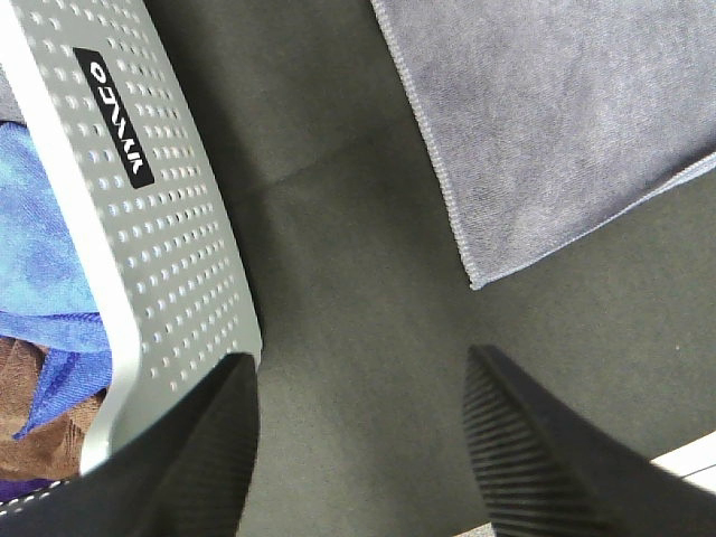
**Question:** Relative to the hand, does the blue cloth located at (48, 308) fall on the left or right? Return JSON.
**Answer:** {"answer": "left"}

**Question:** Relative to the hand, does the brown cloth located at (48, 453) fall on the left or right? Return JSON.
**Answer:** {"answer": "left"}

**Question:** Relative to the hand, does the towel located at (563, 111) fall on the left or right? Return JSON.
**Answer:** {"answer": "right"}

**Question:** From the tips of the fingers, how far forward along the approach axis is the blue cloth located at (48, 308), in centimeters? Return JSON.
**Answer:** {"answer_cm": 17.4}

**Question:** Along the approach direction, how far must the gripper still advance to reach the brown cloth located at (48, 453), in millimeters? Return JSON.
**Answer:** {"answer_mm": 137}

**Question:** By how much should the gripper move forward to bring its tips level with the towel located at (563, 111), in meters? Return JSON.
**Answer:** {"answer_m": 0.210}

